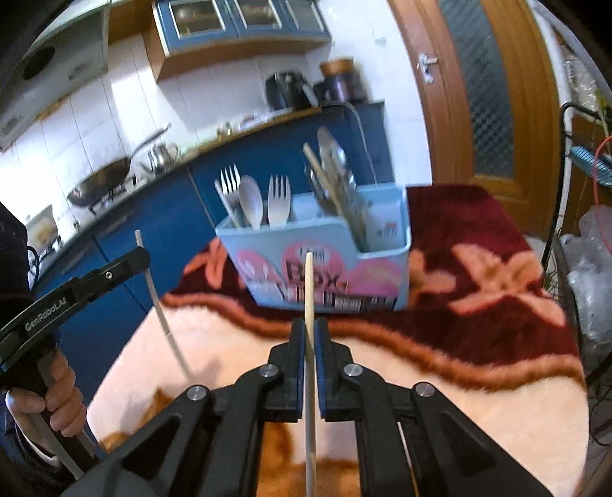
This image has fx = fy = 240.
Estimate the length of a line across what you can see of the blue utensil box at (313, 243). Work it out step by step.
Real size ≈ 12.5 cm
Edges: (310, 193), (319, 311)
Apparent size = sqrt((319 - 310)^2 + (311 - 193)^2) = 118 px
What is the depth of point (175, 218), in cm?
67.5
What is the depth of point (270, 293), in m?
0.262
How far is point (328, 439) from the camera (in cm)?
13.7
